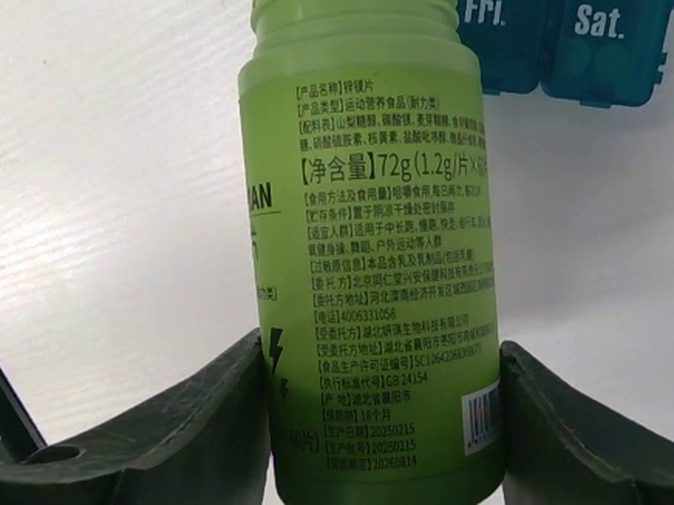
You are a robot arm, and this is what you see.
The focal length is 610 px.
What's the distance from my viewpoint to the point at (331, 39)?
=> 4.1 inches.
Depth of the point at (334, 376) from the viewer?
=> 4.2 inches.
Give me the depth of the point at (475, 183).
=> 4.4 inches.
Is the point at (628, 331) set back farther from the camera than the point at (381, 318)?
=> Yes.
